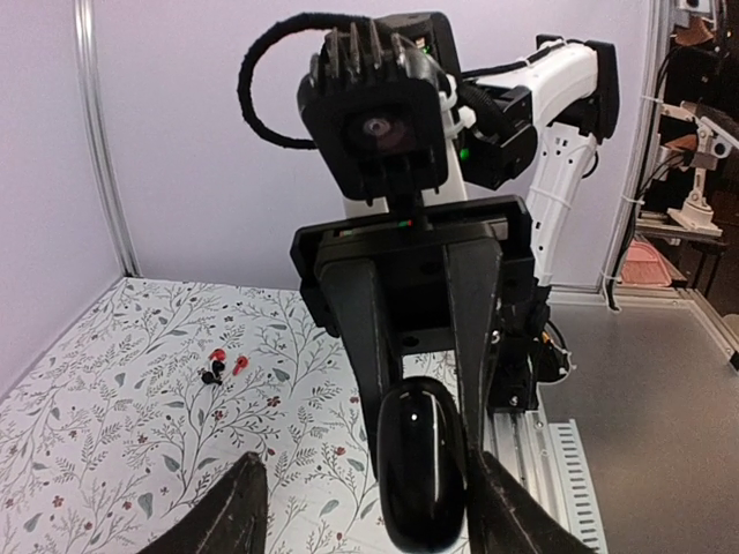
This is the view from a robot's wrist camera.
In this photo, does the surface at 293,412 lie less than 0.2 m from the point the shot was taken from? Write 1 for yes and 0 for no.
0
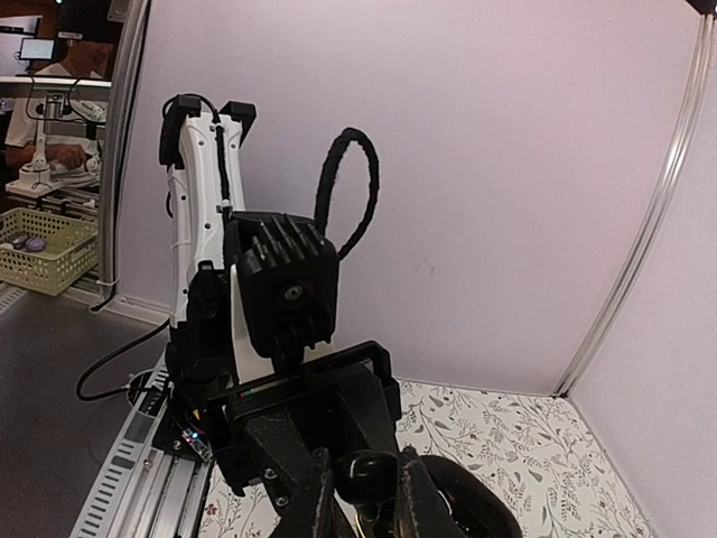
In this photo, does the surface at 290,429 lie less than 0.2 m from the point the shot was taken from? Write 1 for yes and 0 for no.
1
